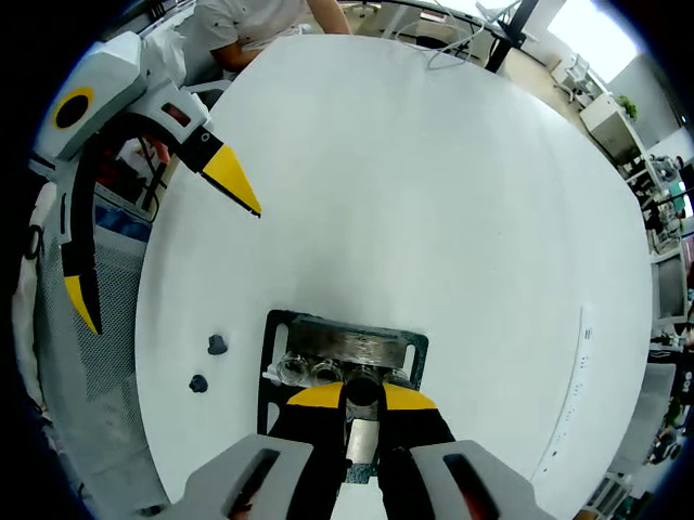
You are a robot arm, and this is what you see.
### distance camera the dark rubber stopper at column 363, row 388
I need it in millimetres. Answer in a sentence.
In this image, the depth of the dark rubber stopper at column 363, row 388 is roughly 115 mm.

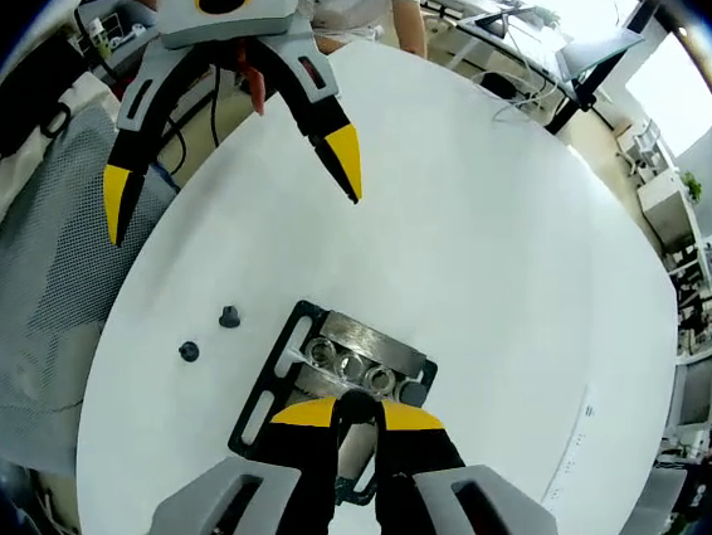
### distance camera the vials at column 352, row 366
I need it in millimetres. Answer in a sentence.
In this image, the depth of the vials at column 352, row 366 is roughly 170 mm.

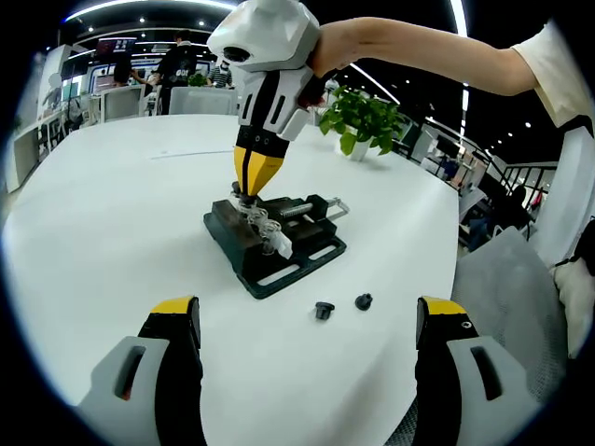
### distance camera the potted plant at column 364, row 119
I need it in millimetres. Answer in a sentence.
In this image, the depth of the potted plant at column 364, row 119 is roughly 658 mm.

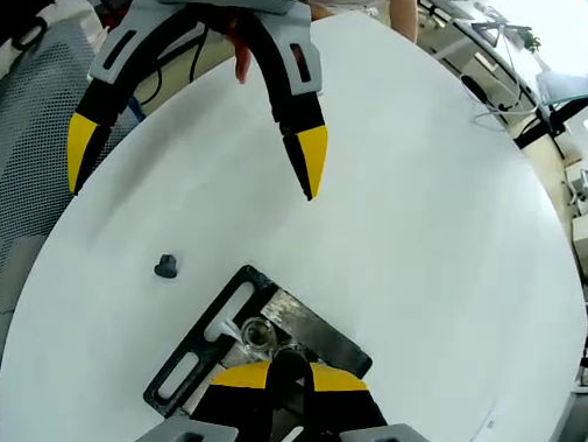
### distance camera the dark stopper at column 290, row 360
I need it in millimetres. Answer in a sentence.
In this image, the depth of the dark stopper at column 290, row 360 is roughly 116 mm.

